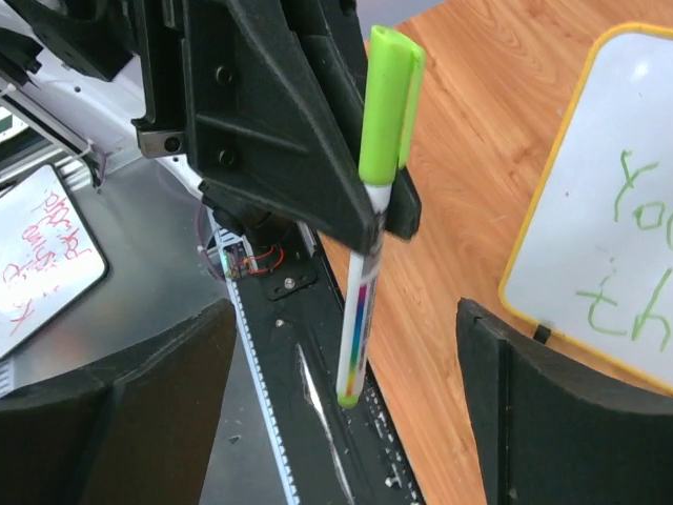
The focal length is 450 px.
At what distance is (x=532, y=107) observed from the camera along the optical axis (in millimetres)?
585

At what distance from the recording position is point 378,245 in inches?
5.48

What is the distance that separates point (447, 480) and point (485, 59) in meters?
0.555

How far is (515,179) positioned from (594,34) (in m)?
0.257

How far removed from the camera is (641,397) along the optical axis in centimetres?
7.2

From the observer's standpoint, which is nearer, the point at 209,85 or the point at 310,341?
the point at 209,85

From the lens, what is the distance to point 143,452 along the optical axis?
0.291ft

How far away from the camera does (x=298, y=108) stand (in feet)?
0.452

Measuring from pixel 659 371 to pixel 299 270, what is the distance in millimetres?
401

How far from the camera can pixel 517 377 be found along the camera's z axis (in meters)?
0.089

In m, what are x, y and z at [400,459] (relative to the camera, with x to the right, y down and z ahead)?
(0.066, 0.214, 0.465)

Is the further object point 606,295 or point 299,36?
point 606,295

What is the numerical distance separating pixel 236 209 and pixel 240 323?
0.513ft

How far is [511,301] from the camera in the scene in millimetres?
455

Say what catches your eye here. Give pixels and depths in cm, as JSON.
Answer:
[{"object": "marker", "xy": [362, 284], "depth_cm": 14.6}]

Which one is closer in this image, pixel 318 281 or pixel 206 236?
pixel 318 281

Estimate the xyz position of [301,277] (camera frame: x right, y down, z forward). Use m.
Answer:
(-0.044, 0.031, 0.580)

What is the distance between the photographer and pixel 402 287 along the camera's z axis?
540mm
